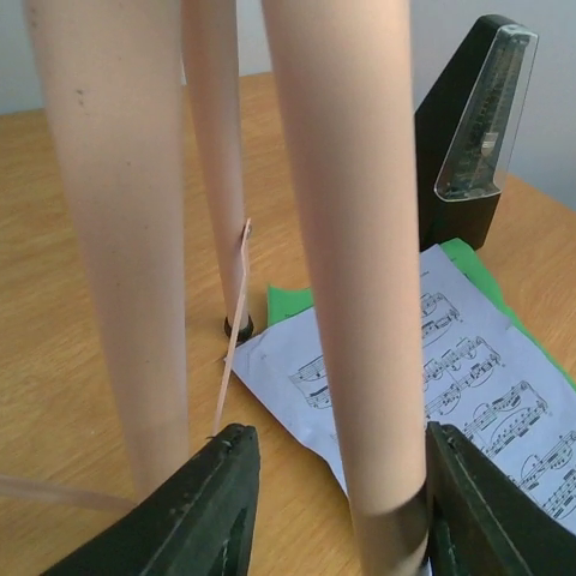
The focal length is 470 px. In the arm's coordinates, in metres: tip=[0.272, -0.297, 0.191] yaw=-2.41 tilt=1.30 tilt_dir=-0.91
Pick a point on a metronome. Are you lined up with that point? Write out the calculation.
Metronome: at (468, 114)
Where the gripper would land if lowered vertically: (341, 450)
Error right in the image ≈ 0.113 m
Error up in the image ≈ 0.330 m
Image right, in the arm's axes = (cos(yaw), sin(yaw)) = (cos(-2.41), sin(-2.41)) = (-0.744, -0.668)
Image up, in the arm's axes = (-sin(yaw), cos(yaw)) = (0.668, -0.744)
Move = error right × image right + error up × image up = 0.113 × (-0.744, -0.668) + 0.330 × (0.668, -0.744) = (0.136, -0.321) m
New position = tip + move = (0.272, -0.297) + (0.136, -0.321) = (0.408, -0.618) m
Distance to move = √(0.136² + (-0.321)²) = 0.349 m
Lined up (within 0.02 m)? 0.349 ≥ 0.02, so no
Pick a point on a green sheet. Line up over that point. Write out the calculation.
Green sheet: at (285, 303)
Where the gripper would land if lowered vertically: (341, 450)
Error right in the image ≈ -0.007 m
Error up in the image ≈ 0.203 m
Image right, in the arm's axes = (cos(yaw), sin(yaw)) = (cos(-2.41), sin(-2.41)) = (-0.744, -0.668)
Image up, in the arm's axes = (-sin(yaw), cos(yaw)) = (0.668, -0.744)
Move = error right × image right + error up × image up = -0.007 × (-0.744, -0.668) + 0.203 × (0.668, -0.744) = (0.141, -0.146) m
New position = tip + move = (0.272, -0.297) + (0.141, -0.146) = (0.413, -0.443) m
Distance to move = √(0.141² + (-0.146)²) = 0.203 m
Lined up before moving (within 0.02 m)? 0.203 ≥ 0.02, so no
